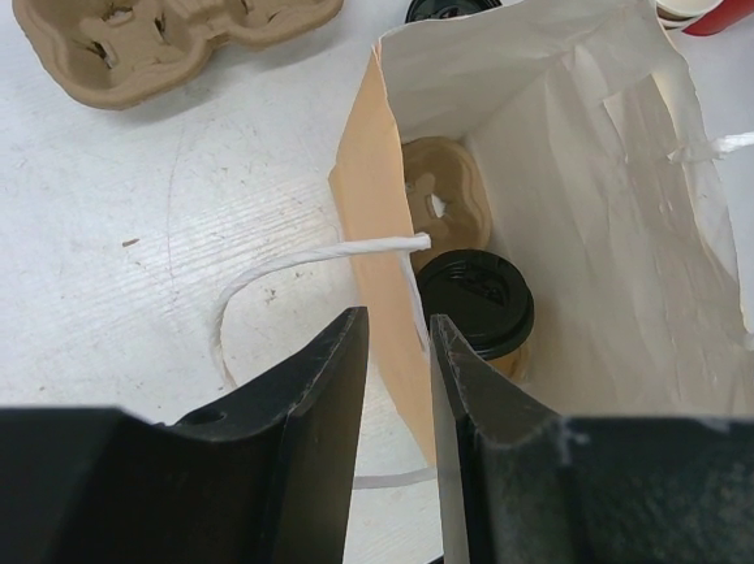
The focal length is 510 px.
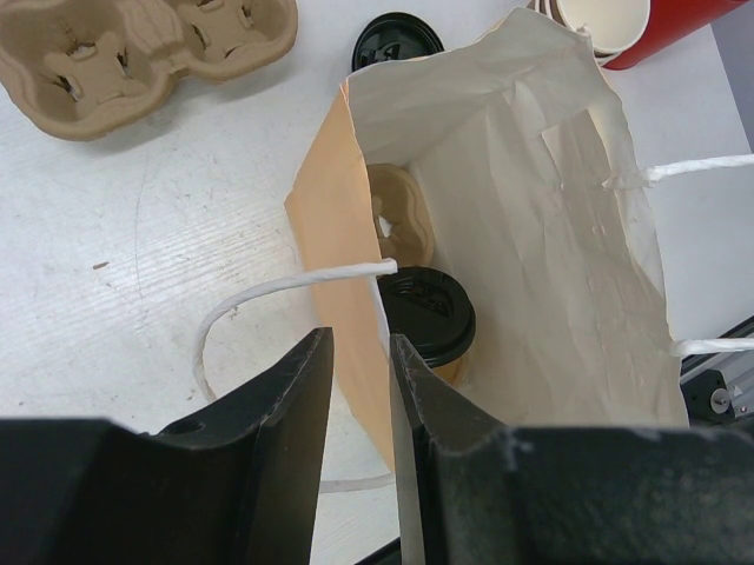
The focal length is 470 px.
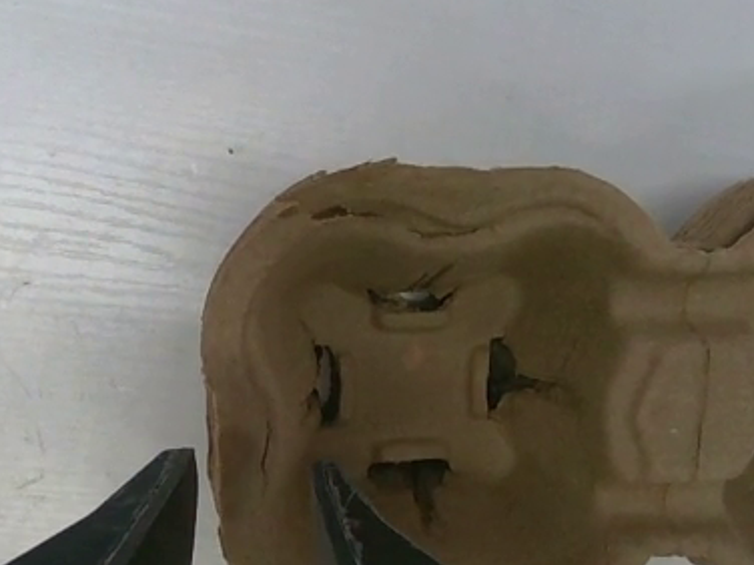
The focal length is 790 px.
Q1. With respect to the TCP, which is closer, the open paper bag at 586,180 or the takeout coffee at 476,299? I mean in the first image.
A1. open paper bag

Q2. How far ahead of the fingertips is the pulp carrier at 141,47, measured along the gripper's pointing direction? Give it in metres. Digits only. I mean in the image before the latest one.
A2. 0.262

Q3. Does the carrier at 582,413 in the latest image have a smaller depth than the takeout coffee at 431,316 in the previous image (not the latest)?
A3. Yes.

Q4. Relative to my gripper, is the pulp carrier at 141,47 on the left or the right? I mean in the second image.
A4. left

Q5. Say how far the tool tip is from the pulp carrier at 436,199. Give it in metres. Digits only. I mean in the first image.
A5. 0.299

